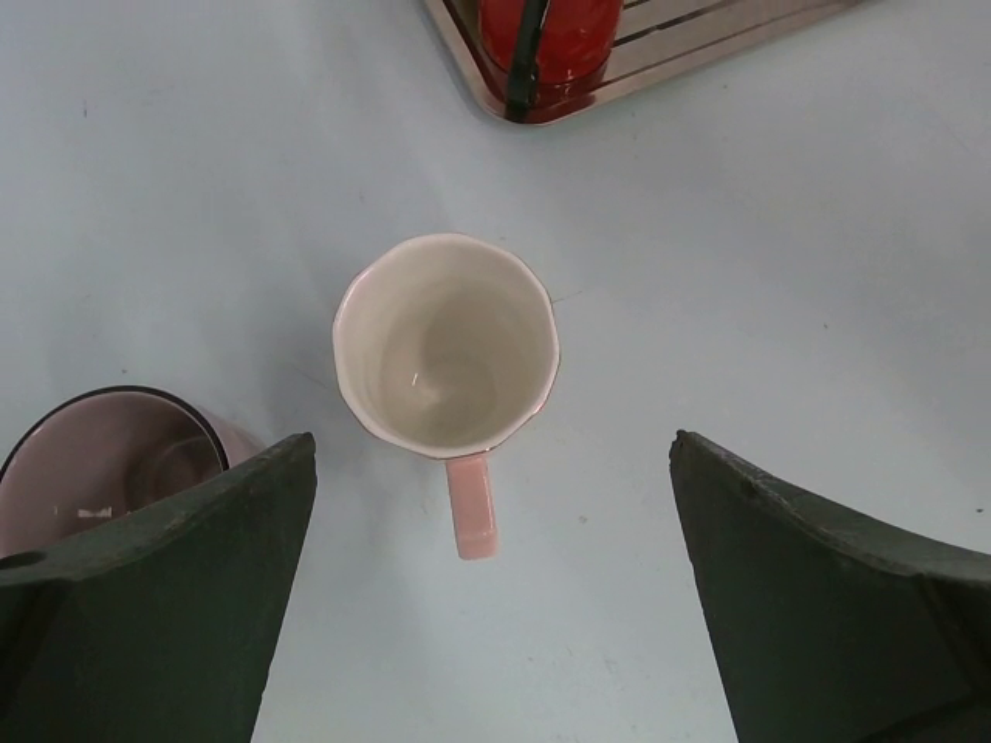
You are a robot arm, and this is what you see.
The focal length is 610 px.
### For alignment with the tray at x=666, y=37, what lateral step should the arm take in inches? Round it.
Right: 4 inches

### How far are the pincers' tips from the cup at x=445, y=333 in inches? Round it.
Approximately 6 inches

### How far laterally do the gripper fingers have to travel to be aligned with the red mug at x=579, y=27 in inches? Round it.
Right: 2 inches

